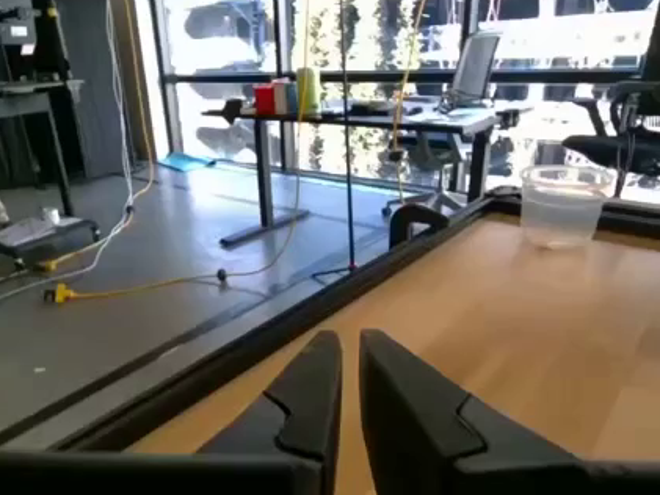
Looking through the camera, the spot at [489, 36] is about 100.3 in away.
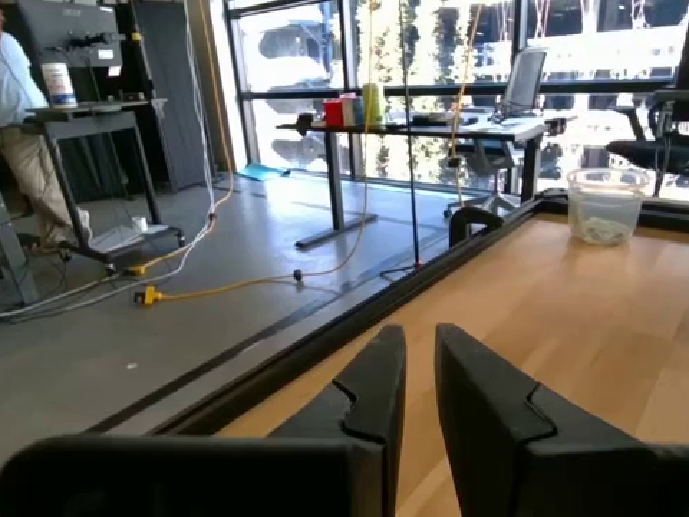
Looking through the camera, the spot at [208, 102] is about 172.5 in away.
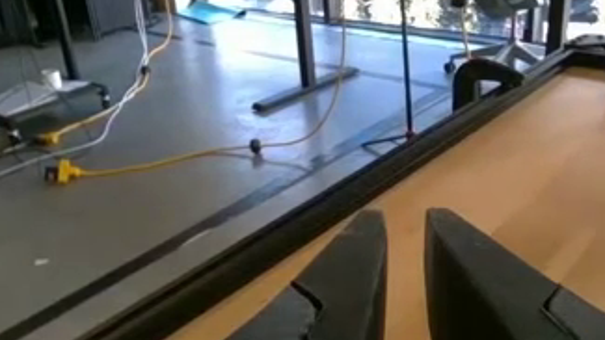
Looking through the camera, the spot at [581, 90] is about 26.6 in away.
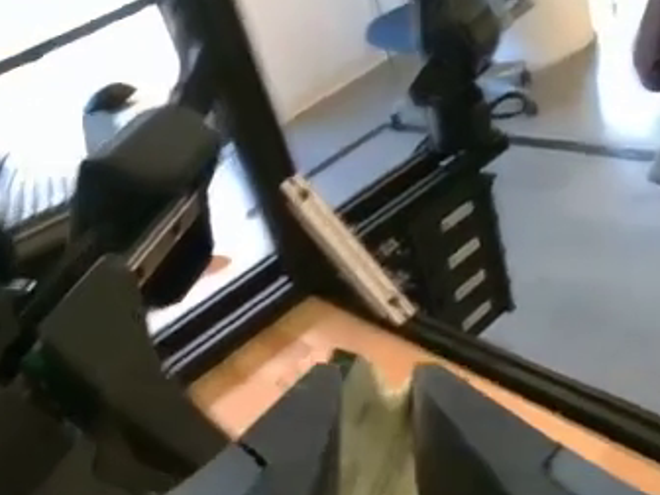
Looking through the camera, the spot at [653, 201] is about 82.9 in away.
